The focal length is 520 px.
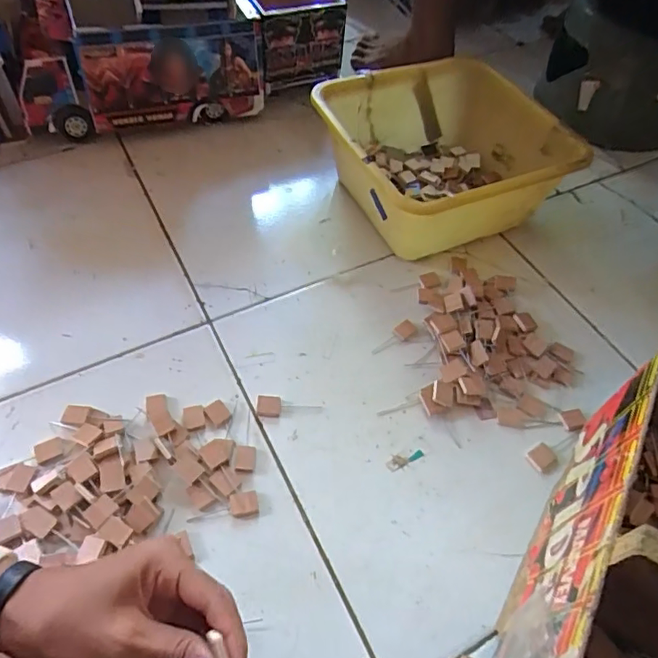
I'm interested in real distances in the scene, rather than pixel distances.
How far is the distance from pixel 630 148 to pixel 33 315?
918 millimetres

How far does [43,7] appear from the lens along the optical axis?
0.701 metres

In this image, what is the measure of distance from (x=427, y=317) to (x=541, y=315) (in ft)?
0.443

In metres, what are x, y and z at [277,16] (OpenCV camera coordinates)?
(-0.074, -0.450, 0.754)

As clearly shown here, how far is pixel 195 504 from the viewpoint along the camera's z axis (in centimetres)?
47.2

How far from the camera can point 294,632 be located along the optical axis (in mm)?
418

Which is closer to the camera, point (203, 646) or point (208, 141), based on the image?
point (203, 646)

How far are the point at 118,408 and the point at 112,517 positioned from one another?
115 mm

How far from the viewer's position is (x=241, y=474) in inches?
19.26

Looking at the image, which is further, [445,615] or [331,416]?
[331,416]

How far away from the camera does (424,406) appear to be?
21.16 inches

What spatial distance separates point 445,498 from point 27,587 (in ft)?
1.113

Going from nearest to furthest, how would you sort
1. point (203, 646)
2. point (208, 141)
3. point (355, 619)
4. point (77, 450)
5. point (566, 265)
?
point (203, 646) < point (355, 619) < point (77, 450) < point (566, 265) < point (208, 141)

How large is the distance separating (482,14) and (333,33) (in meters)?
0.486

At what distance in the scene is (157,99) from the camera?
0.736m

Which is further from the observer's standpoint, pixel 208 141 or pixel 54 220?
pixel 208 141

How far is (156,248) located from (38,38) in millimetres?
328

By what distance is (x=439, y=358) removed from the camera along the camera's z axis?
22.61 inches

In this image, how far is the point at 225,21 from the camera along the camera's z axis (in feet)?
2.309

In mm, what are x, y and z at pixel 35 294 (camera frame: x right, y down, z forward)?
(-348, -41, 622)

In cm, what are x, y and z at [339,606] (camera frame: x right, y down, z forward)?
(0.8, 22.9, 43.2)

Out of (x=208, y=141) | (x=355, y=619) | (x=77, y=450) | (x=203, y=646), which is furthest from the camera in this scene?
(x=208, y=141)

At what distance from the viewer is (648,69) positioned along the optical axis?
28.94 inches
